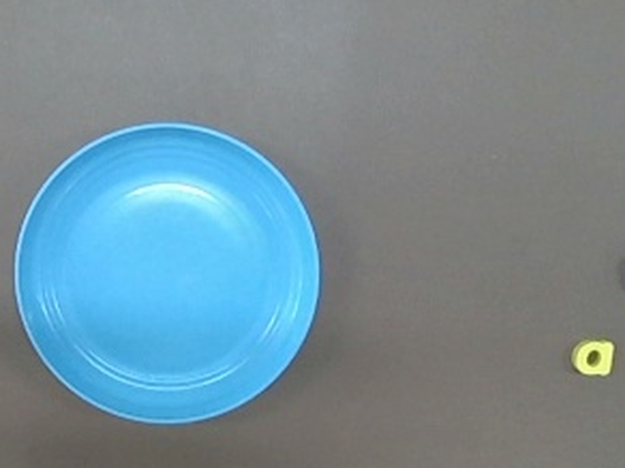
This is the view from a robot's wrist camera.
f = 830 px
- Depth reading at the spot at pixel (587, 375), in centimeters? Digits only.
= 61.2
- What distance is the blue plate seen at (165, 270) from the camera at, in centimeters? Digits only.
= 54.4
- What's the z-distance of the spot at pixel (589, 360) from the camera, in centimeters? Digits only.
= 60.9
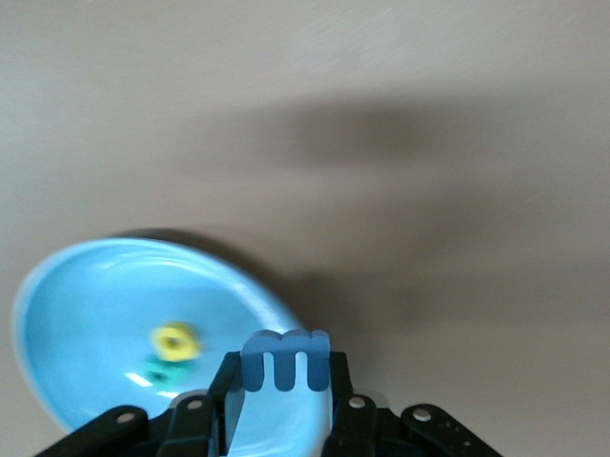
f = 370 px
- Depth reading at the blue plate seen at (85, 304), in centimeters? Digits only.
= 22.7
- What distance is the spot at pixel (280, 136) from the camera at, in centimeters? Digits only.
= 18.1
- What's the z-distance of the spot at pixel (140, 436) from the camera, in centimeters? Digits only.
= 10.6
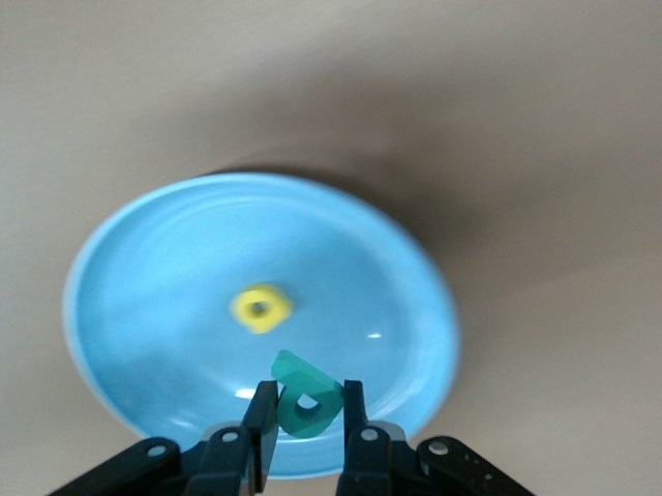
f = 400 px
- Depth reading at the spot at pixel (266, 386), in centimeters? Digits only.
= 15.3
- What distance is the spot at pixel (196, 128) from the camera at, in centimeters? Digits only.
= 17.8
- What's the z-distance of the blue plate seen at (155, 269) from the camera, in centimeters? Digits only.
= 19.9
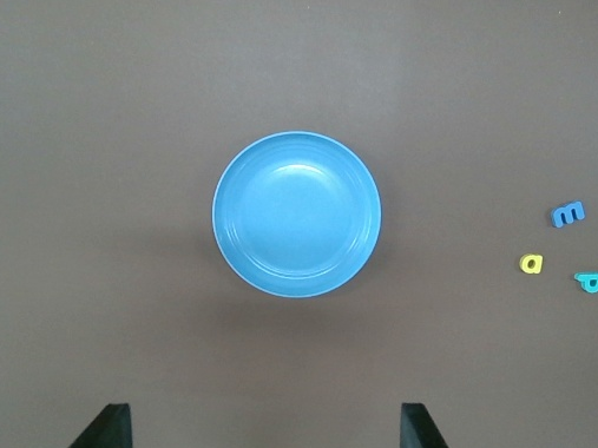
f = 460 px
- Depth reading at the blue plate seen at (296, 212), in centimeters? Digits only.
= 55.0
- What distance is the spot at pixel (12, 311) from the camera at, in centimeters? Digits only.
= 57.4
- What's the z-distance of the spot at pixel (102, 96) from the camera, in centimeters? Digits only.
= 53.4
